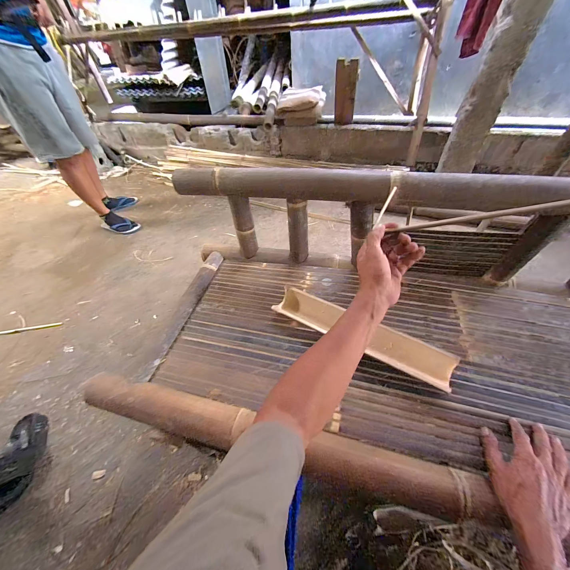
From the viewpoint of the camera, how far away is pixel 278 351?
0.598m

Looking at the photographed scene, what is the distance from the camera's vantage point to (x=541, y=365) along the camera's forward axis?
1.792 feet

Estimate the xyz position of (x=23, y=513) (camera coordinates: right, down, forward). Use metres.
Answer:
(-0.738, 0.647, 0.696)

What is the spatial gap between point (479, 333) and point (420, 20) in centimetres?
177.2

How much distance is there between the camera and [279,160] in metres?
1.882

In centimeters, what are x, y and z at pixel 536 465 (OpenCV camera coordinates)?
(39.2, 28.2, 38.4)

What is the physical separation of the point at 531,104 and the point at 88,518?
2864 mm

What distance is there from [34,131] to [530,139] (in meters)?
2.420

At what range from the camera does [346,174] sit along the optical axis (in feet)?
2.028

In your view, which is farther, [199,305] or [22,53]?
[22,53]

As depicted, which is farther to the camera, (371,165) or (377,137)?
(371,165)

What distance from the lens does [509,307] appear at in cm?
64.5

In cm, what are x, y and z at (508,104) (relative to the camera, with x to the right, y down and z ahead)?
(147.3, -118.8, 162.6)

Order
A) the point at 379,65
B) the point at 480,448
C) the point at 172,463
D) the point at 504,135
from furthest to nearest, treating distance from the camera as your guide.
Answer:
the point at 379,65
the point at 504,135
the point at 172,463
the point at 480,448

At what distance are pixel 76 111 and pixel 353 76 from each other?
1564 mm

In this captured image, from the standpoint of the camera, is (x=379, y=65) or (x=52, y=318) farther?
(x=379, y=65)

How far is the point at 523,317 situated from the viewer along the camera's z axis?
625 millimetres

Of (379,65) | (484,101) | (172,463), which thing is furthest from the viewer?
(379,65)

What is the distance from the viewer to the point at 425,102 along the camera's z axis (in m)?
1.403

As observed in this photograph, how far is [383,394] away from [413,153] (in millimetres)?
1611

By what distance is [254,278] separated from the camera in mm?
780

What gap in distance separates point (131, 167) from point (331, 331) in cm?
255.6

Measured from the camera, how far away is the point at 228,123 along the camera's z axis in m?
2.040
